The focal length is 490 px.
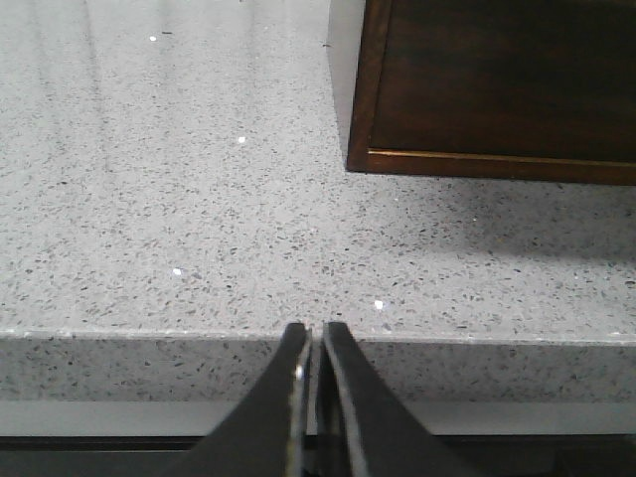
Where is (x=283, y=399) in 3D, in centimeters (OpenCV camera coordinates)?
(-0.6, 2.9, 7.9)

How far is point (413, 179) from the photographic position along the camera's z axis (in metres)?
0.286

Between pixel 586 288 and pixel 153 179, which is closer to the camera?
pixel 586 288

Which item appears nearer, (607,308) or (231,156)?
(607,308)

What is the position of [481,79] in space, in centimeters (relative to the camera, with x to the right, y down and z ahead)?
(8.4, -7.2, 25.5)

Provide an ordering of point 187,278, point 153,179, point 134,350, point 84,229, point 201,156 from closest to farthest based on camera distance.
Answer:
point 134,350 → point 187,278 → point 84,229 → point 153,179 → point 201,156

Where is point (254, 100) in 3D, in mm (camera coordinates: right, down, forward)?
(-48, -89, 373)

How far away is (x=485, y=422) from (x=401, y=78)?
169 mm

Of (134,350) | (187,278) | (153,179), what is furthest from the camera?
(153,179)

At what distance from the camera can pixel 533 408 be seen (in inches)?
8.24

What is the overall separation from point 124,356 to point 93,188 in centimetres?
10.9

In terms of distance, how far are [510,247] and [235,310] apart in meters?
0.135

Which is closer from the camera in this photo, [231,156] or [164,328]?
[164,328]

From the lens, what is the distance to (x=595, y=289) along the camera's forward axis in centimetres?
21.8

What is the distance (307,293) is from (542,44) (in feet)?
0.555

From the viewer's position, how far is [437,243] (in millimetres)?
238

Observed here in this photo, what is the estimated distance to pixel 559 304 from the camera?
209 mm

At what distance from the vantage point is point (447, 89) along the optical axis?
0.259 metres

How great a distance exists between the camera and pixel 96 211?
0.798 ft

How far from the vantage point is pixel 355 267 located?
8.69 inches

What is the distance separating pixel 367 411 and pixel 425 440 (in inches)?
0.41

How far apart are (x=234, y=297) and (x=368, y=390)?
0.125 metres

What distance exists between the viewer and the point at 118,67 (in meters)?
0.413
